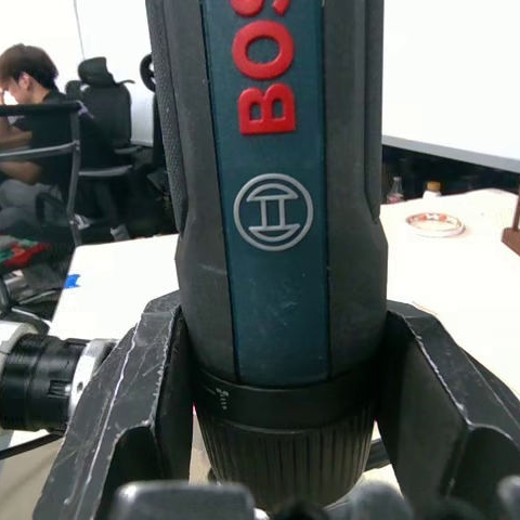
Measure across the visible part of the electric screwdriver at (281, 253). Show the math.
Real size ≈ 3.4 cm
Edges: (177, 255), (386, 252)
Size in the image = sqrt((386 - 177)^2 + (255 - 252)^2) = 209 px
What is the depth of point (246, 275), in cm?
6.6
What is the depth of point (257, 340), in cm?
6.9
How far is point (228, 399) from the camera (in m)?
0.07
